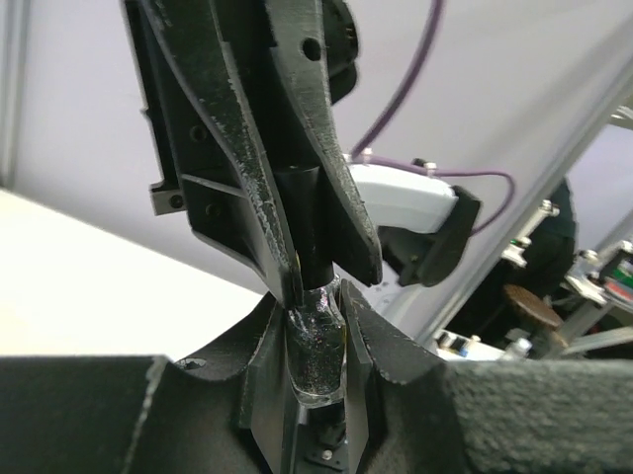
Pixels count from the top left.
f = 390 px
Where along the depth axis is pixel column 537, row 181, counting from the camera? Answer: 78.1cm or so.
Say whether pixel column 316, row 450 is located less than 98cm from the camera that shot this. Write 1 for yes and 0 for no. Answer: 1
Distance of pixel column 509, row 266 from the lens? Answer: Around 203.2cm.
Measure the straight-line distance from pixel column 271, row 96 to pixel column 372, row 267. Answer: The distance is about 6.7cm.
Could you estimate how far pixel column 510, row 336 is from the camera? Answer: I'd say 221.6cm.
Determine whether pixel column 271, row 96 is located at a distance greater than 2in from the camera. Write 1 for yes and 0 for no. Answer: 1
